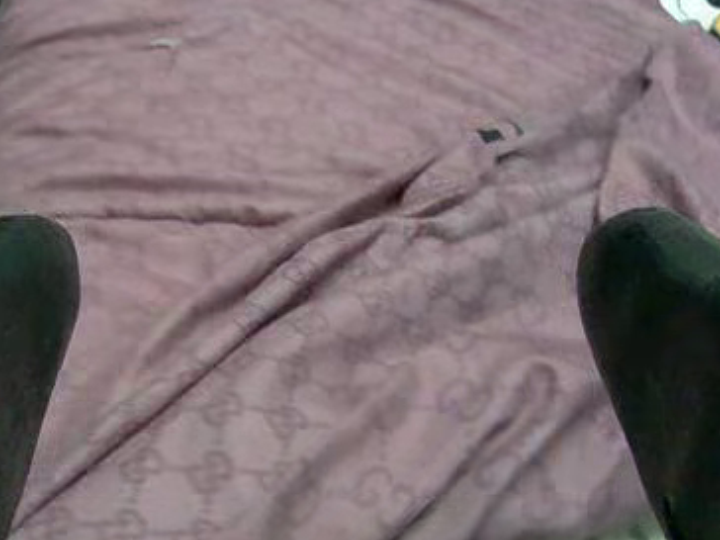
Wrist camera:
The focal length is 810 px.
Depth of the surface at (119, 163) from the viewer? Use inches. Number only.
12.6

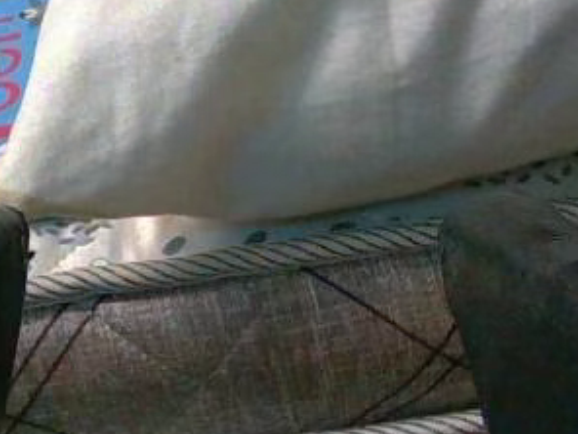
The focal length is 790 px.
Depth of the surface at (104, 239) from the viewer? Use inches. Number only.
10.5

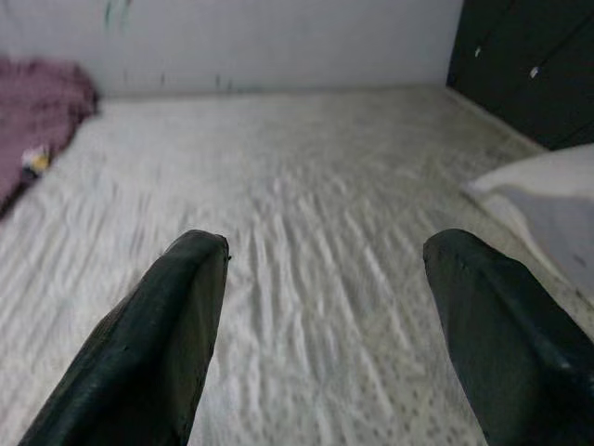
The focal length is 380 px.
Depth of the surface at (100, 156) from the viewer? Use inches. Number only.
37.3

